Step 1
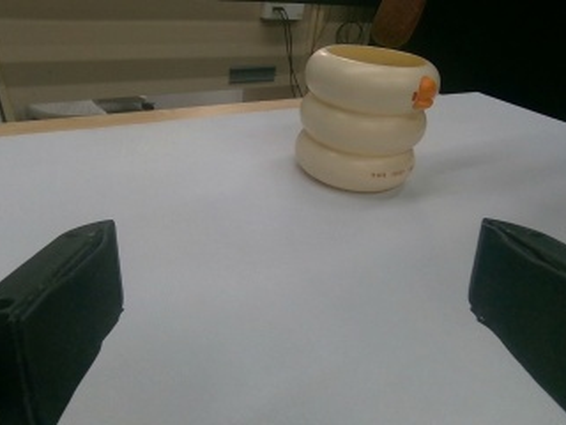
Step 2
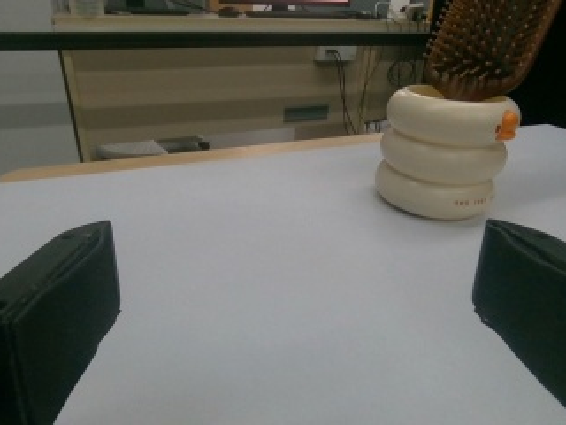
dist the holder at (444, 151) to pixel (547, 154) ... 29.0 centimeters
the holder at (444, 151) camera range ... 31.2 centimeters
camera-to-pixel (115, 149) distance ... 137.1 centimeters
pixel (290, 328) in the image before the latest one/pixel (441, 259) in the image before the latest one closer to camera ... Pixel (290, 328) in the image before the latest one
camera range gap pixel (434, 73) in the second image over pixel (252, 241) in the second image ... 5.4 centimeters
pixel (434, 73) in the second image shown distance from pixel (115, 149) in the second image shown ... 127.5 centimeters
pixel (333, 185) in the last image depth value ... 39.3 centimeters
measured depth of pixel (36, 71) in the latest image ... 112.4 centimeters
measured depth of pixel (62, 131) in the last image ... 123.2 centimeters
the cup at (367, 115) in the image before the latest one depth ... 28.5 centimeters
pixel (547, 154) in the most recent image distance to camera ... 51.2 centimeters
